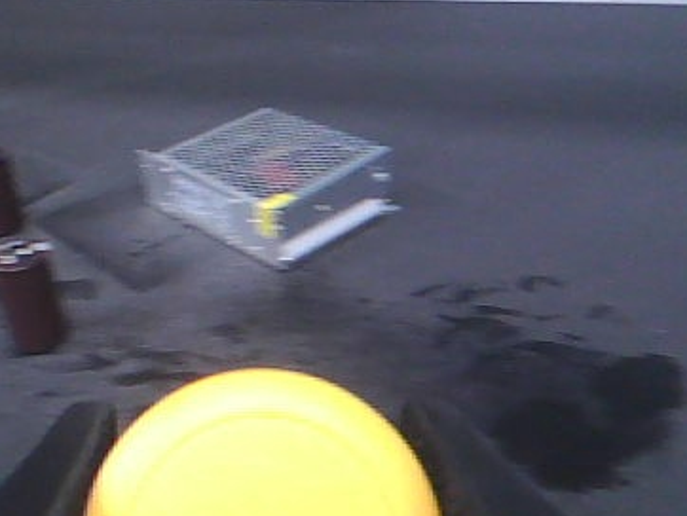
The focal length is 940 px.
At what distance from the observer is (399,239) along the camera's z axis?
0.551 m

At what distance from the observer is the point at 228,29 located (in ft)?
2.990

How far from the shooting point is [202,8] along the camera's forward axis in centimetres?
98.0

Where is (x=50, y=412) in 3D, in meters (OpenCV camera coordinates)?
(-0.135, 0.072, 0.425)

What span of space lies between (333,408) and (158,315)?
1.316 ft

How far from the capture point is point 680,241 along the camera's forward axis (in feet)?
1.777

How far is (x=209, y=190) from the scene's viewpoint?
21.24 inches

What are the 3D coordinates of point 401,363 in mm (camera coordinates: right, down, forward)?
(27, 50, 451)

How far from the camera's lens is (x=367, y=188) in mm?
563

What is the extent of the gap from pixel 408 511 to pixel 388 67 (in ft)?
2.393

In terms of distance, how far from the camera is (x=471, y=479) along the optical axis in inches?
3.82

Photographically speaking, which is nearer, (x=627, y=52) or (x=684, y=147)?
(x=684, y=147)

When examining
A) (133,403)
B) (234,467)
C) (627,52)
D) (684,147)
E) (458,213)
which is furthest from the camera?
(627,52)

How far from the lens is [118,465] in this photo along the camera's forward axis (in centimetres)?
9.9

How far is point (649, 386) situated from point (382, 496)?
0.364m

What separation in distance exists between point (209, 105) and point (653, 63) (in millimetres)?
359

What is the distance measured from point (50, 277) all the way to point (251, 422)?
37.8cm

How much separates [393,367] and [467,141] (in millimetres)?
262

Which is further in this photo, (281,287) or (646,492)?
(281,287)

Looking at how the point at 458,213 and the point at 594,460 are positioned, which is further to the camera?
the point at 458,213

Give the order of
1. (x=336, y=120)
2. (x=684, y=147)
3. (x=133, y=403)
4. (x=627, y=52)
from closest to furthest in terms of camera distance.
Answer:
(x=133, y=403)
(x=684, y=147)
(x=336, y=120)
(x=627, y=52)

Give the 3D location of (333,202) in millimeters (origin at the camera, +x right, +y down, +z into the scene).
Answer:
(-6, -32, 543)

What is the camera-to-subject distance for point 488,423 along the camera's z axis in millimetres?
415
